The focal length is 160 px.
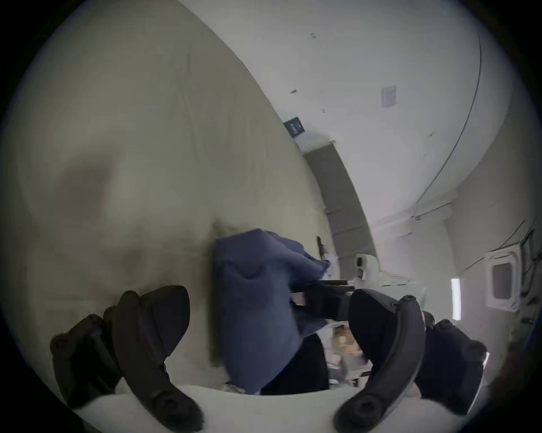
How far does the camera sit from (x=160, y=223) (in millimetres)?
97

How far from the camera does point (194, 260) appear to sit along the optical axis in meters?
0.117

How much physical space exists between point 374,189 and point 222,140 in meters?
2.793

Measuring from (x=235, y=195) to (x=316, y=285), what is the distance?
16.6 cm

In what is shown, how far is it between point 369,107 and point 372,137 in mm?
391

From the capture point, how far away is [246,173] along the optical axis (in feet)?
0.779

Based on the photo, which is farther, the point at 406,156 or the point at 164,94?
the point at 406,156

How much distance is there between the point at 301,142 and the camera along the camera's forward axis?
1.339 meters

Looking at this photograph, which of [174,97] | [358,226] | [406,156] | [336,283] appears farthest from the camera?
[406,156]

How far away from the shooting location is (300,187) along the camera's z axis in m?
0.648

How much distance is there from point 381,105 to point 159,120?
5.277ft

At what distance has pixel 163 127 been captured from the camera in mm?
110

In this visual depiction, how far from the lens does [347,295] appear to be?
0.599 feet

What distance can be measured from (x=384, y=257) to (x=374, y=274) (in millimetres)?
5933

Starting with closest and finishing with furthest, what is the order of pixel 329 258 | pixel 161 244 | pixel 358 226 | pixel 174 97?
pixel 161 244
pixel 174 97
pixel 329 258
pixel 358 226

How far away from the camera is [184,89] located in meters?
0.141

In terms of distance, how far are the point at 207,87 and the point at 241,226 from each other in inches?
9.30

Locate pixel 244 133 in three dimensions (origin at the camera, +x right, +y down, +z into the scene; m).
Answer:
(-0.052, -0.159, 0.274)

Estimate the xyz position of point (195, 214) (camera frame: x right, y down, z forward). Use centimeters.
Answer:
(-6.7, -0.2, 13.1)

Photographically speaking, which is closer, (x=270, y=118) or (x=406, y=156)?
(x=270, y=118)

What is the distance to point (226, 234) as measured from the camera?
16.3 cm

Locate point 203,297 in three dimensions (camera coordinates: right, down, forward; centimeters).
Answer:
(-5.5, 6.6, 11.3)

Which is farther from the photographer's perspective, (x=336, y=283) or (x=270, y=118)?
(x=270, y=118)
